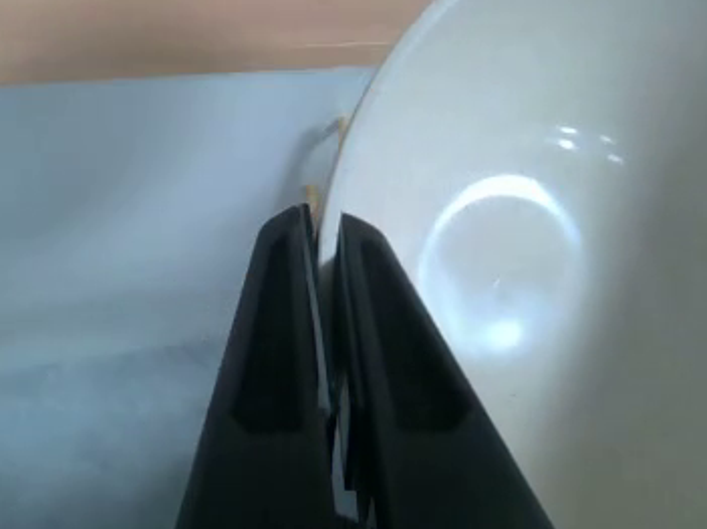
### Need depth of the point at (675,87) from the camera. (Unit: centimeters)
I'd say 17.8 centimeters.

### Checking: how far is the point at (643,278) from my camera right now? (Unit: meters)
Looks like 0.199 meters.

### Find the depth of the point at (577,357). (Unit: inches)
7.9 inches.

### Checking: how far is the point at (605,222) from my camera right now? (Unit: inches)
Its depth is about 7.7 inches.

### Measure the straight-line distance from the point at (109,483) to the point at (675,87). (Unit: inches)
Around 31.8 inches.

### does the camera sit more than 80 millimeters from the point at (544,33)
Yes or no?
Yes

